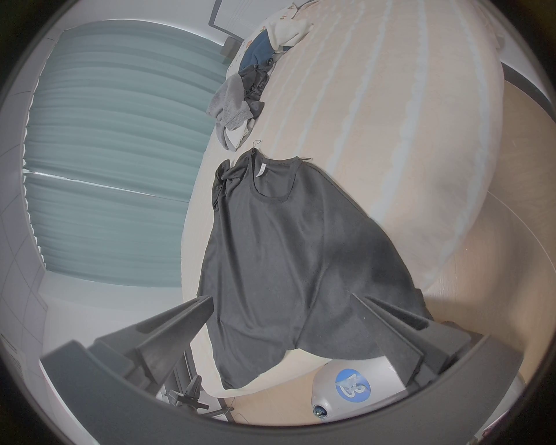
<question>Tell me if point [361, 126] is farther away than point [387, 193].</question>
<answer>Yes.</answer>
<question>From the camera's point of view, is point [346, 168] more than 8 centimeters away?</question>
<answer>Yes.</answer>
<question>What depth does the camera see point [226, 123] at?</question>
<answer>It's roughly 35.7 centimeters from the lens.</answer>
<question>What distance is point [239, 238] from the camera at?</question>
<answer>The camera is 32.2 centimeters from point [239, 238].</answer>
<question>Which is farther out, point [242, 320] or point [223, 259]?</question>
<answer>Point [223, 259], by depth.</answer>
